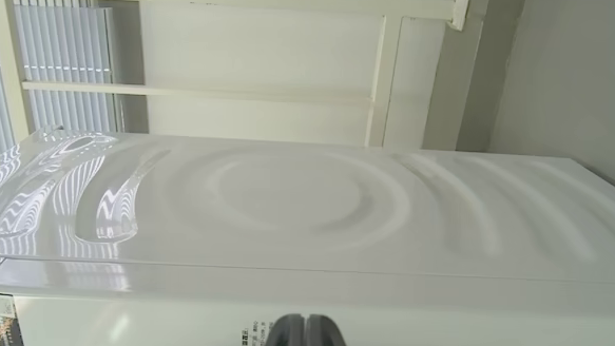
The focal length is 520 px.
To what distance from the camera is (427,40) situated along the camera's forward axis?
112.1 cm

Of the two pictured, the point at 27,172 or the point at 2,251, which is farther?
the point at 27,172

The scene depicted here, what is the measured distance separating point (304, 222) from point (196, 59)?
0.725 m

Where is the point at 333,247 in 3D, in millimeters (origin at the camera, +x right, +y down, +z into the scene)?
(24, 65, 445)

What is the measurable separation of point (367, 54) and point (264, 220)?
2.356ft

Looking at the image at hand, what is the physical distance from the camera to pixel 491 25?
96.1 cm

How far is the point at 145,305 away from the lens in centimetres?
36.8

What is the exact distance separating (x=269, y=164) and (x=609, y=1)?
0.508 metres

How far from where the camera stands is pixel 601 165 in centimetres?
70.6

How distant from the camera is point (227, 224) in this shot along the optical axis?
0.474m

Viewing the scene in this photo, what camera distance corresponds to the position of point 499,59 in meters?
0.978

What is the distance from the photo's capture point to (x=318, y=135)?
1.178 meters

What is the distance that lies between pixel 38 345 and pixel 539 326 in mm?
382

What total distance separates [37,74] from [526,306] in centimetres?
107.8

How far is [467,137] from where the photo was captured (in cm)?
102.8

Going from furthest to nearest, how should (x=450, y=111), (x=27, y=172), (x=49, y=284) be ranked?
(x=450, y=111), (x=27, y=172), (x=49, y=284)

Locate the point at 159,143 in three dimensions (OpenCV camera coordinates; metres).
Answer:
(-0.183, -0.035, 0.653)

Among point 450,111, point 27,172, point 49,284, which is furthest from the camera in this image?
point 450,111

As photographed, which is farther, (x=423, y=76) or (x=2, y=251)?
(x=423, y=76)

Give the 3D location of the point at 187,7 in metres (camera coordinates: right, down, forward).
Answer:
(-0.239, -0.328, 1.082)

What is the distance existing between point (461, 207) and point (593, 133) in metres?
0.322

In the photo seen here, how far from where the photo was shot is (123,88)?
112.2 cm

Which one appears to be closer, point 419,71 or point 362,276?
point 362,276
